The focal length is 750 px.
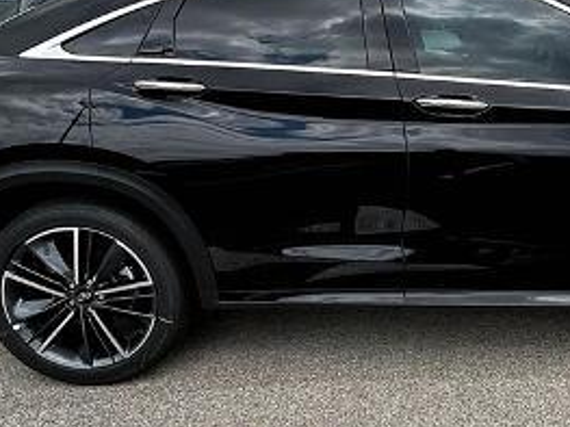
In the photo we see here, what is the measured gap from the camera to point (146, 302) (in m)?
3.28

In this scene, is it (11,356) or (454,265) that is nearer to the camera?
(454,265)

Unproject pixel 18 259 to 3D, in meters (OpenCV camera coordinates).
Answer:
(-1.04, 0.18, 3.33)

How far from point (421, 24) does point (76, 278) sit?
5.71 ft

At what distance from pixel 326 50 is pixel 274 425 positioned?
147 centimetres

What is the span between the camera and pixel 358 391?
3.10m

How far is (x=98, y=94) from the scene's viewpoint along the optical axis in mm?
3144

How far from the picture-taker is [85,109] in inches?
124

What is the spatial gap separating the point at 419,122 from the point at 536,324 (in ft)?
4.19

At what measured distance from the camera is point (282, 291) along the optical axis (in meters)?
3.18

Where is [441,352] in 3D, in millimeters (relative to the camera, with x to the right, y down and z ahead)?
(708, 631, 3345)

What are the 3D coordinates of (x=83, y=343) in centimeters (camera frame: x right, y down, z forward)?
(-81, 54, 338)

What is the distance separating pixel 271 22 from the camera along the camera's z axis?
310cm

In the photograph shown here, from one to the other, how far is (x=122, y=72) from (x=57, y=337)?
1137 millimetres

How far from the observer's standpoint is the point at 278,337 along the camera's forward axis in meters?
3.65

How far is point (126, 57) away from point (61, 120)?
35cm

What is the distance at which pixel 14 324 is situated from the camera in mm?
3398

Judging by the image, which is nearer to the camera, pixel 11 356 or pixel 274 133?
pixel 274 133

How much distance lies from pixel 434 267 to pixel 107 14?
66.3 inches

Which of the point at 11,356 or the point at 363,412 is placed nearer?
the point at 363,412

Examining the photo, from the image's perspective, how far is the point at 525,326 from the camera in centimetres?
348
